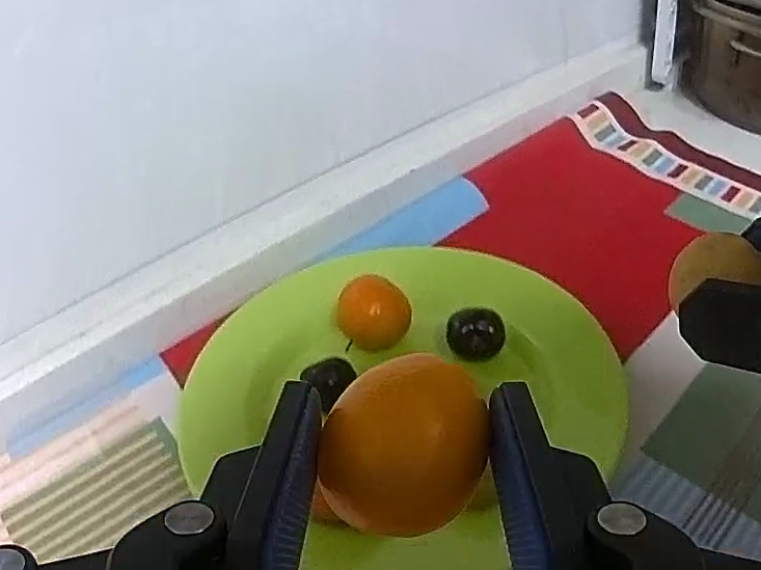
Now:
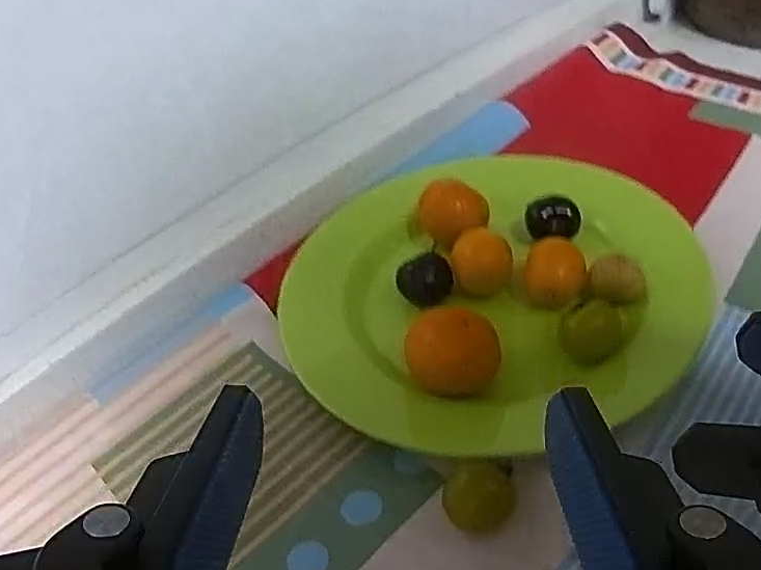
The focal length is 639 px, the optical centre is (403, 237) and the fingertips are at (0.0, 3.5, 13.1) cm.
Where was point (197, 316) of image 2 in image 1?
[111, 385]
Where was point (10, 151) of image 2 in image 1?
out of view
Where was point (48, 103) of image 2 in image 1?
out of view
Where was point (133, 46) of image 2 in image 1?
[61, 118]
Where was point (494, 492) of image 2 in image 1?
out of view
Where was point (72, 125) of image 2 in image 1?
out of view
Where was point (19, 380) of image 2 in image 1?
out of view
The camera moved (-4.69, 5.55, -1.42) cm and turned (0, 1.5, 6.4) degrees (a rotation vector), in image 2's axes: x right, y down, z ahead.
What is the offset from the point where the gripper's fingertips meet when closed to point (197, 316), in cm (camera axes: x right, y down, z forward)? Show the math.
Match in image 1: (111, 385)
Lens distortion: too large to triangulate
Estimated depth ≈ 32.7 cm
Right of the camera ≈ -11.0 cm
Down from the camera ≈ 4.2 cm
Offset = (right, down, depth) - fingertips = (-11.0, 4.2, 32.7) - (0.0, 3.5, 13.1) = (-11.0, 0.7, 19.6) cm
Is that point where the fingertips would close? no
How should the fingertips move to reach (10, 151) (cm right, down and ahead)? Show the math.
Match in image 1: out of view, so can't triangulate
Estimated depth ≈ 24.5 cm
Right of the camera ≈ -17.5 cm
Down from the camera ≈ -3.9 cm
Offset = (right, down, depth) - fingertips = (-17.5, -3.9, 24.5) - (0.0, 3.5, 13.1) = (-17.5, -7.4, 11.4) cm
Is that point where the fingertips would close? no
